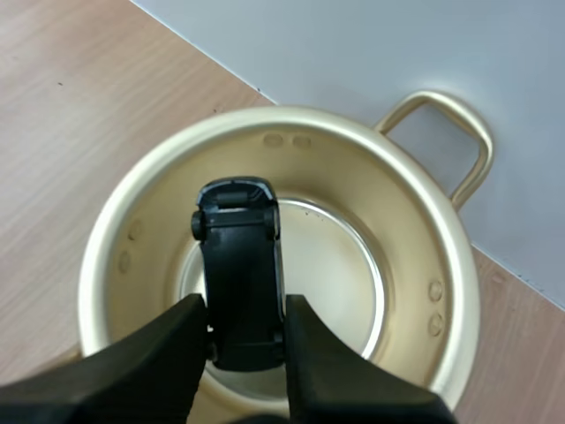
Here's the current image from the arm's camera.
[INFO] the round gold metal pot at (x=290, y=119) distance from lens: 6.4 in
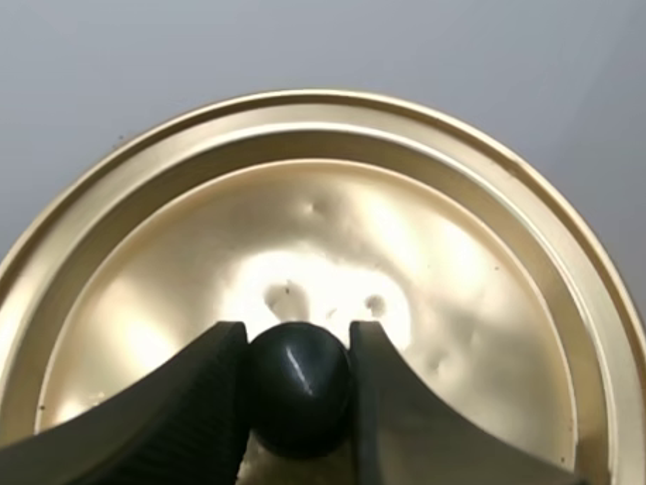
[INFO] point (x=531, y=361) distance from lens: 5.6 in
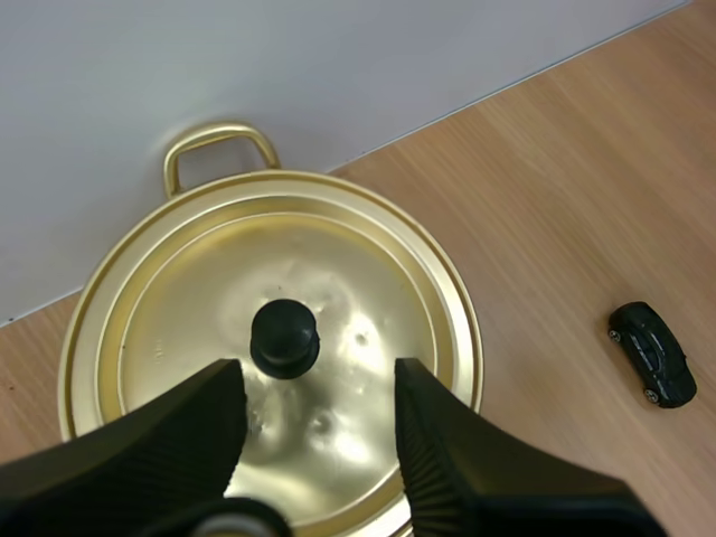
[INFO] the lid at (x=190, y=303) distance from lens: 7.3 in
